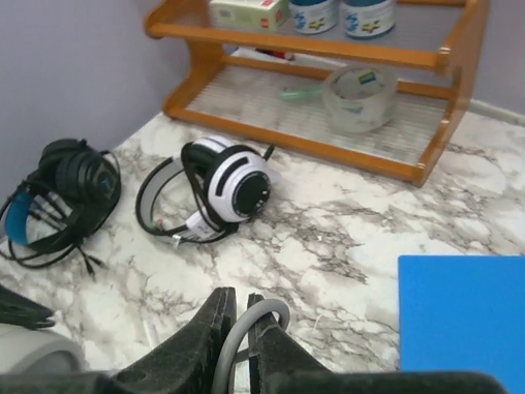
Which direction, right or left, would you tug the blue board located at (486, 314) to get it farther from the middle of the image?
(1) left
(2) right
2
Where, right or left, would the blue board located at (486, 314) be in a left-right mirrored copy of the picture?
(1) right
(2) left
2
